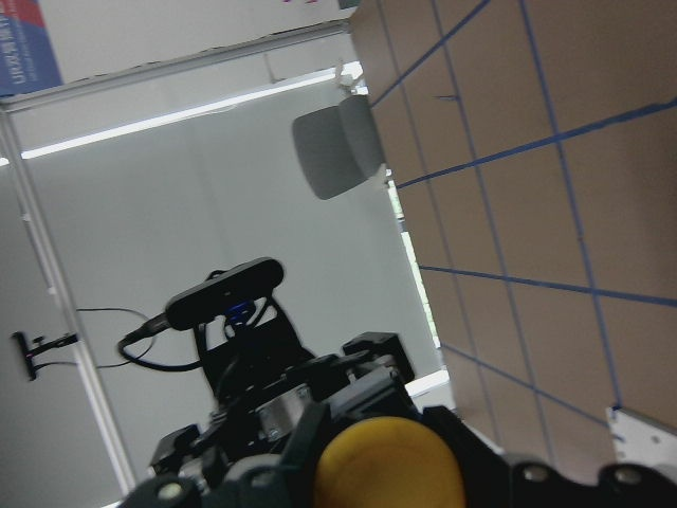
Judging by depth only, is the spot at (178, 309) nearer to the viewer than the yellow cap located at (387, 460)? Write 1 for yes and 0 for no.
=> 0
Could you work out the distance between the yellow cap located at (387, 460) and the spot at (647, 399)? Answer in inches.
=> 29.3 in.
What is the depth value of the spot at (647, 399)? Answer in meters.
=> 0.708 m.
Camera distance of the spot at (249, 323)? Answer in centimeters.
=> 34.8 cm.
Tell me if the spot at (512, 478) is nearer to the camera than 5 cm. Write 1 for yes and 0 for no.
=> 0
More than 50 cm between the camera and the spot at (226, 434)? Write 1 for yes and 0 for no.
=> 0
